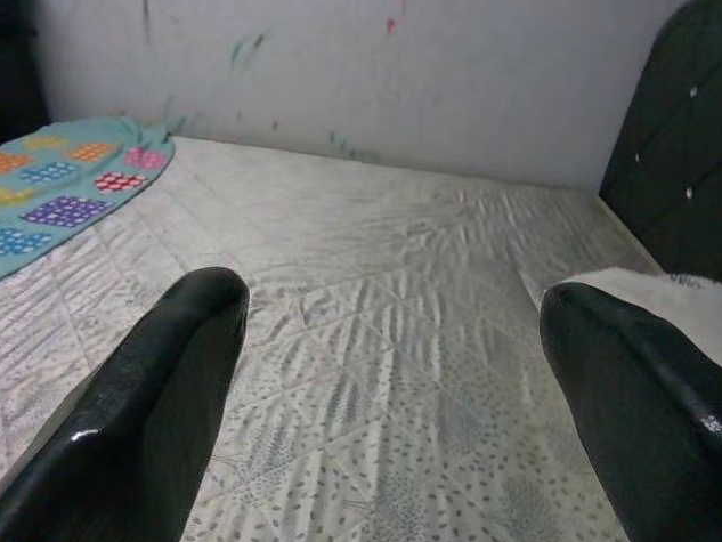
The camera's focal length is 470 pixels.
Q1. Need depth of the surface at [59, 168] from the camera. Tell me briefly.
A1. Its depth is about 1.093 m.

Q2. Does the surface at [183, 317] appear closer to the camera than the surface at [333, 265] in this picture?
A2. Yes

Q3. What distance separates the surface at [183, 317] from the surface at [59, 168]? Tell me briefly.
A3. Estimated: 1.250 m.

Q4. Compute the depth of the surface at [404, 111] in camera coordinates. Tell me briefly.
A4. Close to 1.308 m.

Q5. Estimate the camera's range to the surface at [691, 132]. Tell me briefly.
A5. 0.920 m, roughly.

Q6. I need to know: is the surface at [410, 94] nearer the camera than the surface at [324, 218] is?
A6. No

